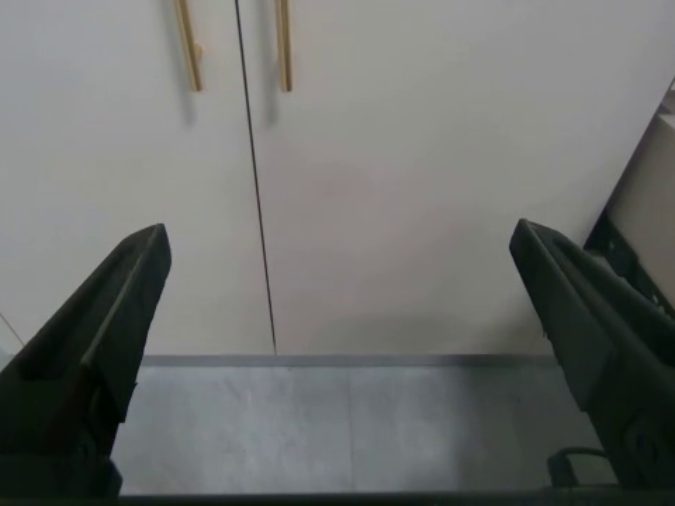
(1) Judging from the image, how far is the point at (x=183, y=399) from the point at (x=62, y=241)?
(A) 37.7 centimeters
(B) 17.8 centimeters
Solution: A
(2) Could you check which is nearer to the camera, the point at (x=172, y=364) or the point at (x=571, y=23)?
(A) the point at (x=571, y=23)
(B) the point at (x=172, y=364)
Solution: A
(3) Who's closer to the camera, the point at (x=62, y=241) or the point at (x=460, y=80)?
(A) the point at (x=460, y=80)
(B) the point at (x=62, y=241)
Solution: A
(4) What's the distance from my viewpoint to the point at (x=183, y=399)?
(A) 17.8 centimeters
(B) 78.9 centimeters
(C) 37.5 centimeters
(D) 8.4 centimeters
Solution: B
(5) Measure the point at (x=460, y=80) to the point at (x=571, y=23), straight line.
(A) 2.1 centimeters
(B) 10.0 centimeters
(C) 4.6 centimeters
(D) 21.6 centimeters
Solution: B
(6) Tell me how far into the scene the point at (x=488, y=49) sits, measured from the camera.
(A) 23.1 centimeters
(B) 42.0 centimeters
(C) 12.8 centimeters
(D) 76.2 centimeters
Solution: B
